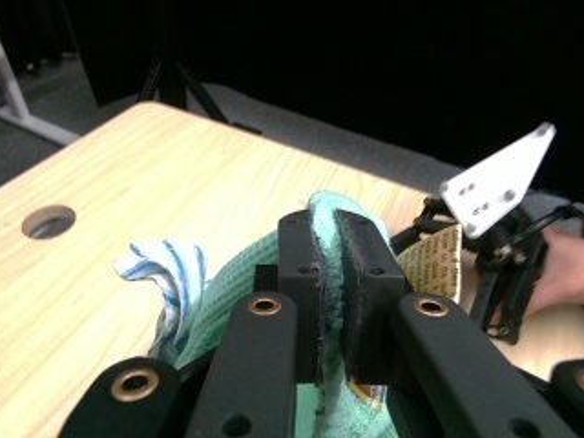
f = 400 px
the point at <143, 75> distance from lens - 155 cm
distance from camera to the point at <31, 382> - 28 cm
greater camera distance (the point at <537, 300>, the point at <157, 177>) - the point at <157, 177>
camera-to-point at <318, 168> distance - 50 cm
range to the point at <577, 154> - 95 cm
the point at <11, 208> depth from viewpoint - 40 cm
